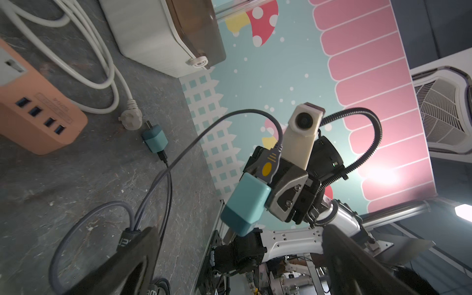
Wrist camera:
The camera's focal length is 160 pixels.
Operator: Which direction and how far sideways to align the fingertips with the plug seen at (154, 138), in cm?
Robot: 17.1cm left
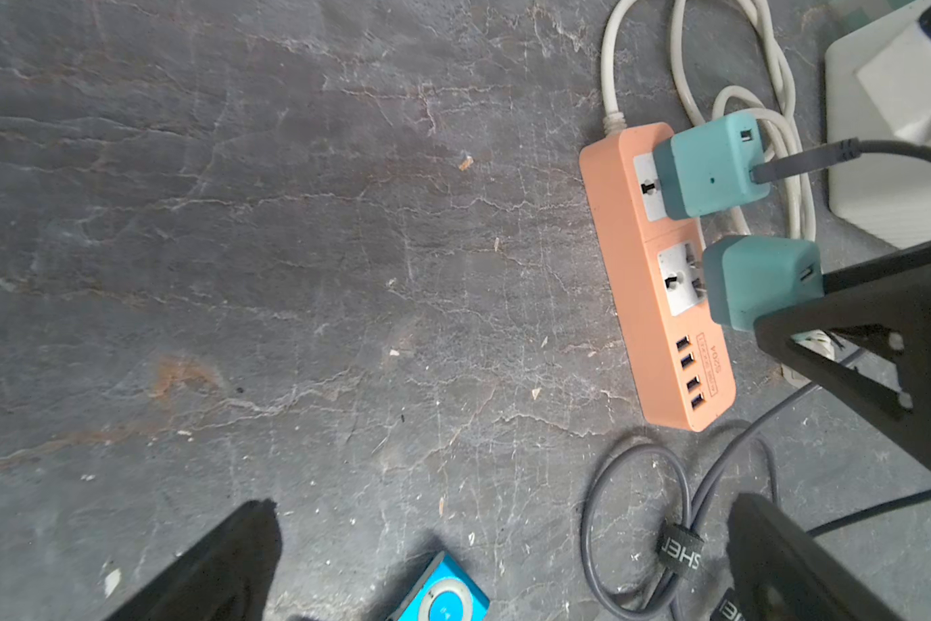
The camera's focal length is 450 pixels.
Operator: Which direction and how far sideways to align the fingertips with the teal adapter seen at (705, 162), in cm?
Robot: 10.2cm right
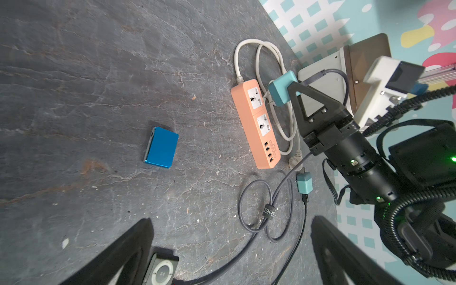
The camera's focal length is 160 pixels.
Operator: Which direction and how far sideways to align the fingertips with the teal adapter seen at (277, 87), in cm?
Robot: 7.8cm right
